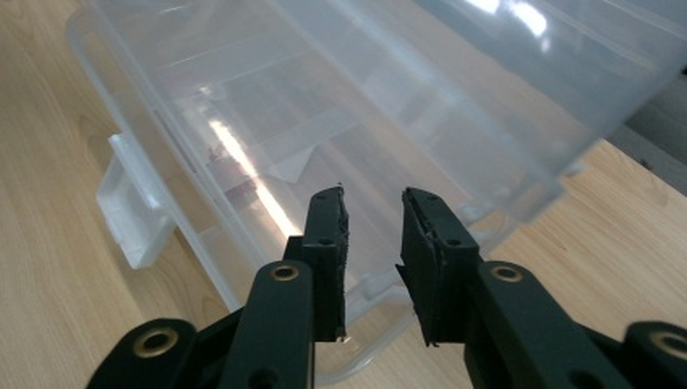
[request] what is distance of the spot at 569,299 to the camera
1: 12 inches
2: 23 inches
[reply] 1
[request] Give the depth of the spot at 46,360 relative to the camera.
1: 34 inches
2: 18 inches
3: 9 inches
[reply] 3
[request] how far away is the spot at 402,127 from the camera in this shot
1: 5 inches
2: 14 inches
3: 8 inches
[reply] 2
[request] Check whether the distance from the camera to the spot at 157,279 is below 6 inches.
1: Yes
2: No
[reply] 2
[request] At what distance from the camera does the spot at 219,130 appear?
1: 7 inches
2: 13 inches
3: 4 inches
[reply] 2
